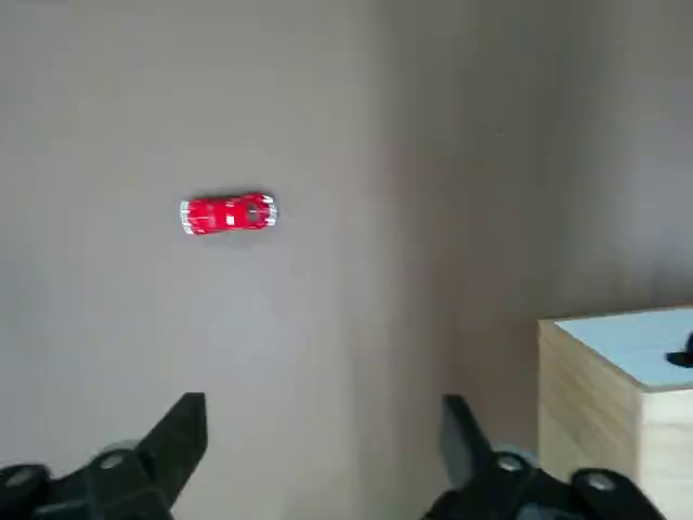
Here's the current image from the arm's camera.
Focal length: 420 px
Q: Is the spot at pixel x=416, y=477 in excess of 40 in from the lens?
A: no
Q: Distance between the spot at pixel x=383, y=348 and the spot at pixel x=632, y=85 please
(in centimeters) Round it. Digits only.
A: 47
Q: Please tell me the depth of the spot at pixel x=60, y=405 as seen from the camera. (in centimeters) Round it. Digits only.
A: 60
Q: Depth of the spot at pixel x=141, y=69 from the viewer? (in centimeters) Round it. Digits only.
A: 51
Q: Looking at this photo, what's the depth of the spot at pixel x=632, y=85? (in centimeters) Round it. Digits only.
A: 53
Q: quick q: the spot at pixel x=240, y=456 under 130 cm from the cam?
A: yes
